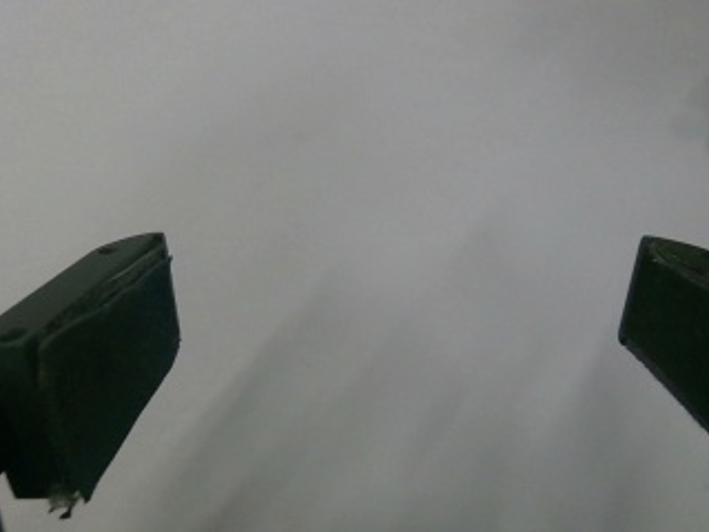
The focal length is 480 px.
**Question:** Give the depth of point (220,353) relative to the camera. Measure in cm. Tell me briefly.
**Answer:** That's 13.7 centimetres.

**Question:** For this image, is point (410,211) less than 7 centimetres away from the camera? (yes/no)
**Answer:** No.

**Question:** Checking: how far is point (151,471) from my camera right now? Measure in cm. Tell me briefly.
**Answer:** 12.5 centimetres from the camera.

**Question:** Point (38,340) closer than 10 centimetres to the lens? (yes/no)
**Answer:** Yes.

